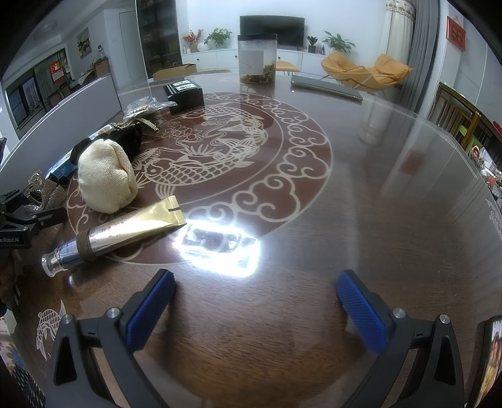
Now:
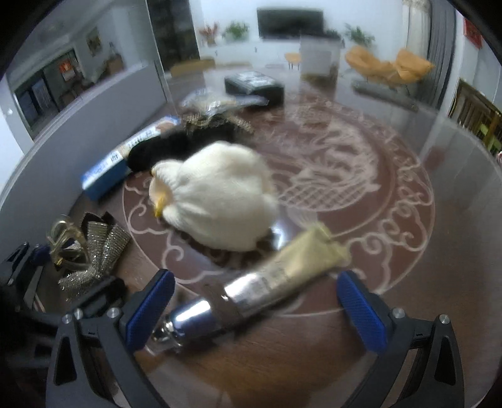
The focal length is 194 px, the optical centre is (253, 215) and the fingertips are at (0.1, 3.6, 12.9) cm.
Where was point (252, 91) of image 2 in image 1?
[172, 95]
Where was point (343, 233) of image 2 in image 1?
[190, 202]
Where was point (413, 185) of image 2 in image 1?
[303, 161]
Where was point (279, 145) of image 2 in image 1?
[177, 138]
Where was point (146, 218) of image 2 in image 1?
[77, 198]
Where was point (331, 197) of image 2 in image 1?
[196, 174]
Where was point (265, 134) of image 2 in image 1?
[172, 130]
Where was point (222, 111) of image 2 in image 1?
[136, 114]
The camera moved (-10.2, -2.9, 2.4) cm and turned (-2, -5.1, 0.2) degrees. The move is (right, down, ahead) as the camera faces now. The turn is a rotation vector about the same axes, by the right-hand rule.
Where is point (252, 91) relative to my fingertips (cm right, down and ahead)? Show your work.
In image 1: (172, 95)
Lens distortion: too large to triangulate
Estimated depth ≈ 21.7 cm
Right of the camera ≈ -0.1 cm
Down from the camera ≈ -16.3 cm
From the fingertips = (right, down, depth) - fingertips = (-0.1, -16.3, 21.7) - (0.1, 3.6, 12.9) = (-0.2, -19.9, 8.8) cm
Between the fingers? no
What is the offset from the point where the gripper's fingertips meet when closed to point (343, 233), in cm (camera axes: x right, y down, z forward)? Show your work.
In image 1: (190, 202)
Lens distortion: small
Without the rotation = (190, 202) rotated by (2, 5.1, -0.2) degrees = (208, 196)
Parallax in x = 208 - 343 = -135 px
Pixels from centre = 208 - 253 = -45 px
Depth = (focal length * move right - pixels from centre * move ahead) / parallax = (194 * (-10.2) - (-45) * 2.4) / (-135) = (-1978.8 - (-108)) / (-135) = -1870.8 / (-135) = 13.9 cm
Right of the camera ≈ 7.0 cm
Down from the camera ≈ 1.4 cm
From the fingertips = (right, down, depth) - fingertips = (7.0, 1.4, 13.9) - (0.1, 3.6, 12.9) = (6.9, -2.2, 1.0) cm
Between the fingers? no
